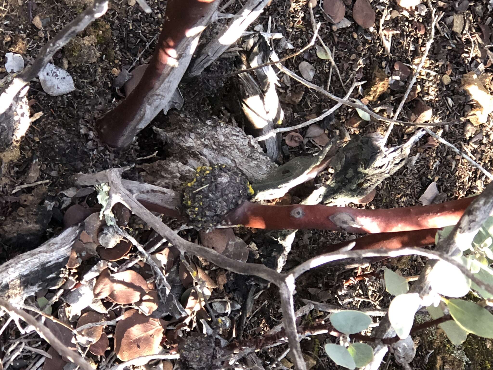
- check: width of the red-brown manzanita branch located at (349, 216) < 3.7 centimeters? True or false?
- true
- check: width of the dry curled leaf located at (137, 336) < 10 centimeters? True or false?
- true
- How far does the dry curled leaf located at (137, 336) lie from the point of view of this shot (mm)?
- 430 millimeters
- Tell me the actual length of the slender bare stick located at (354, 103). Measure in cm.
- 16.0 centimeters
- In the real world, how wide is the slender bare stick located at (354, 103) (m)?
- 0.003 meters
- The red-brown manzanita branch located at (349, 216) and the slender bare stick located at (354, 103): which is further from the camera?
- the slender bare stick
